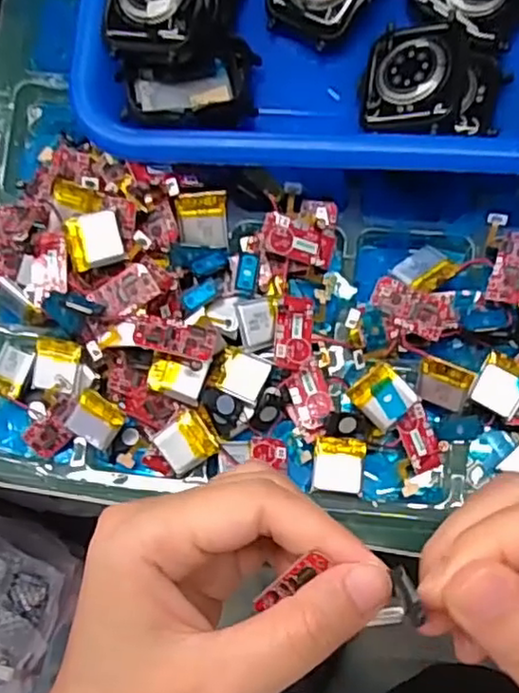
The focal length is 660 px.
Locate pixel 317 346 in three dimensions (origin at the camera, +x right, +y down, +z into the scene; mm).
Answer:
(22, 4, 256)

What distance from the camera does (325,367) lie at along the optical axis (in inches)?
10.03

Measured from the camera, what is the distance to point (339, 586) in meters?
0.16

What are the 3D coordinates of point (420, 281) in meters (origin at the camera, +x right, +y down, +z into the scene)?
(0.061, -0.020, 0.259)

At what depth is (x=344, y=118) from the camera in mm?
278

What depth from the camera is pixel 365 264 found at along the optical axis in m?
0.28

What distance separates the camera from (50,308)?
0.24m

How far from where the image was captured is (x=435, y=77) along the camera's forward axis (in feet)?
0.85

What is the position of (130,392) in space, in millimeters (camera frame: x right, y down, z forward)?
(-51, 22, 256)

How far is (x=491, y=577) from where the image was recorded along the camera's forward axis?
150 millimetres

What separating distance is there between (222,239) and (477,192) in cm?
10.5

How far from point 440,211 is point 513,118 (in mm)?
39

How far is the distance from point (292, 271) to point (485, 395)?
3.40 inches

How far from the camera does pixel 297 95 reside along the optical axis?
0.28 m

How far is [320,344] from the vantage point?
0.841 feet
